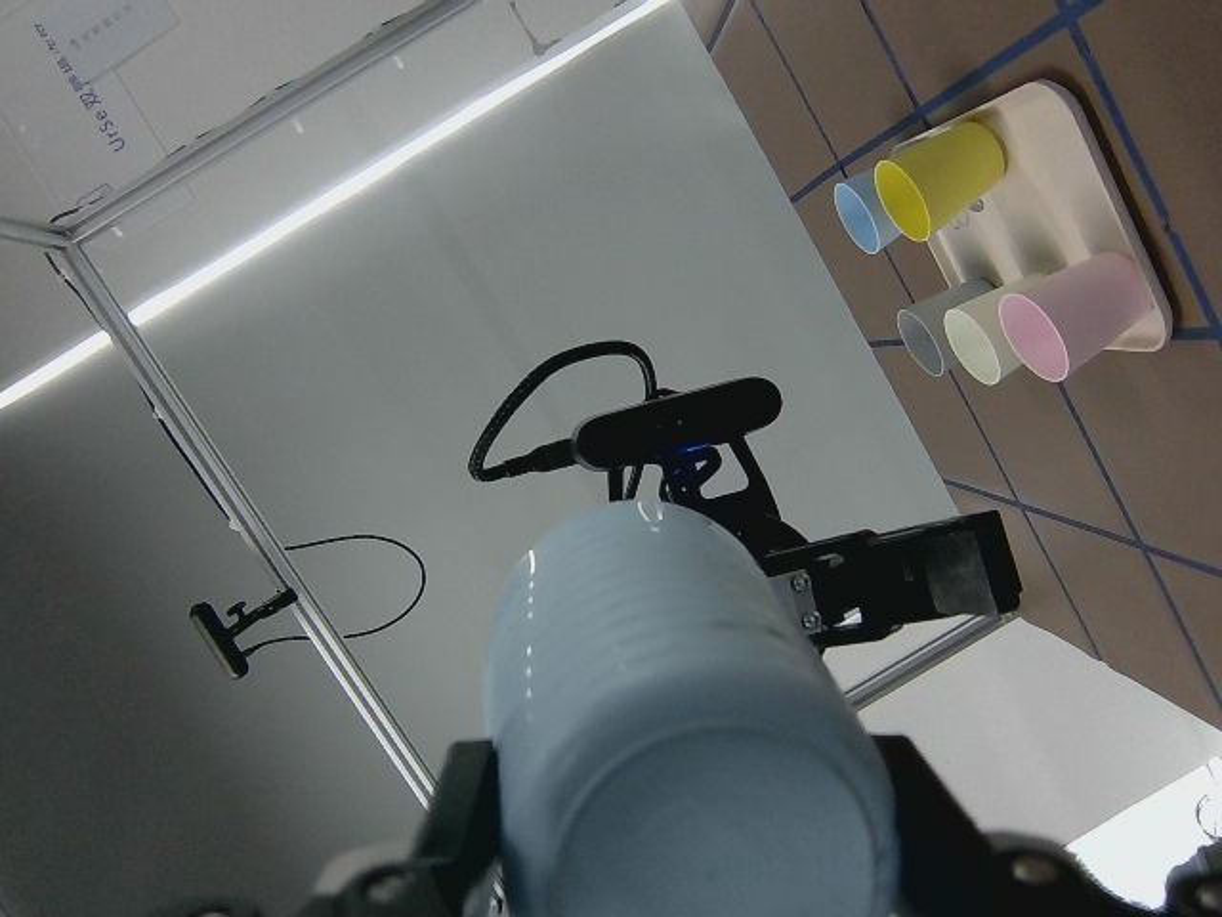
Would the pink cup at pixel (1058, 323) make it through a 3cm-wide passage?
no
